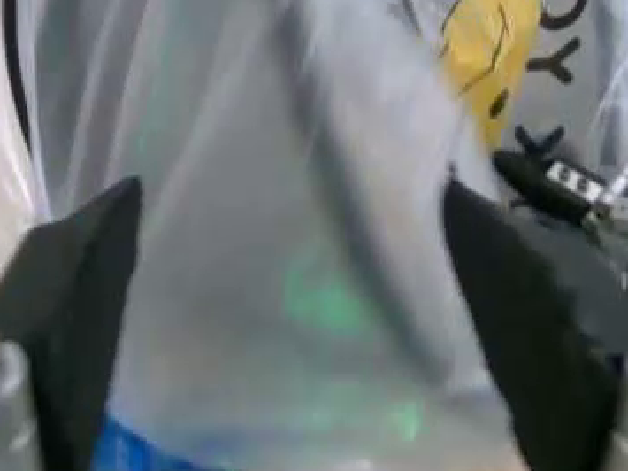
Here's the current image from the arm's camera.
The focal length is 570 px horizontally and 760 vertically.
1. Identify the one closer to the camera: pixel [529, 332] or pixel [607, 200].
Pixel [529, 332]
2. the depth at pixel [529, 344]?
10.1 centimeters
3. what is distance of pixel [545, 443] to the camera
9.7 centimeters
